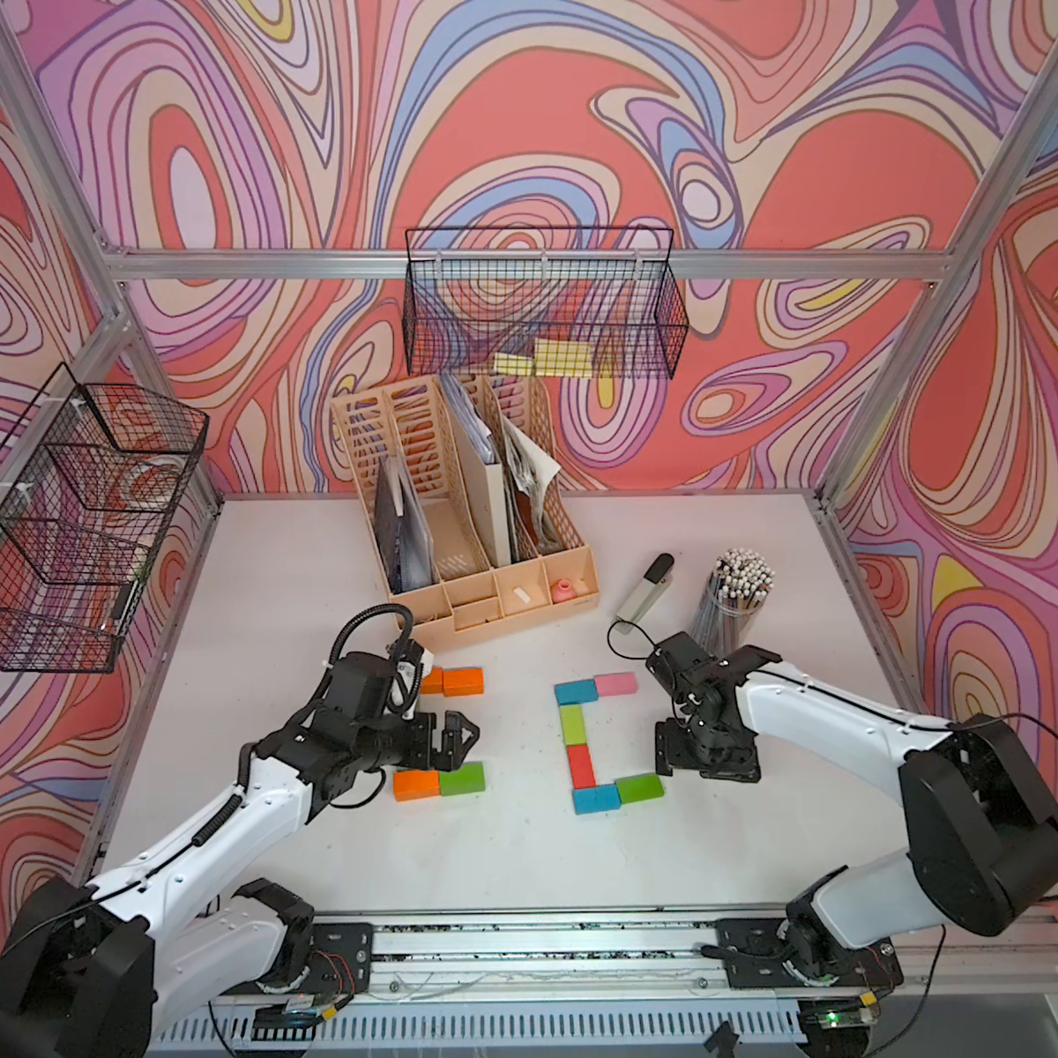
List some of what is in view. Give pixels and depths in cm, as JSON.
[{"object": "orange block", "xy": [470, 681], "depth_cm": 97.1}, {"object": "green block", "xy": [470, 778], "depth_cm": 87.6}, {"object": "orange block", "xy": [408, 786], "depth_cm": 86.2}, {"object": "red block", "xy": [582, 767], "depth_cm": 89.2}, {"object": "beige plastic file organizer", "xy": [475, 536], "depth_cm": 105.1}, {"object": "yellow sticky notes pad", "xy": [536, 363], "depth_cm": 86.7}]
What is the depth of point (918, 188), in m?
0.85
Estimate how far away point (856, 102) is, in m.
0.79
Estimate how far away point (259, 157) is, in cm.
82.8
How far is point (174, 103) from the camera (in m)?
0.78
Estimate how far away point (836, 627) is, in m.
1.07
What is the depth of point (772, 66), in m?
0.77
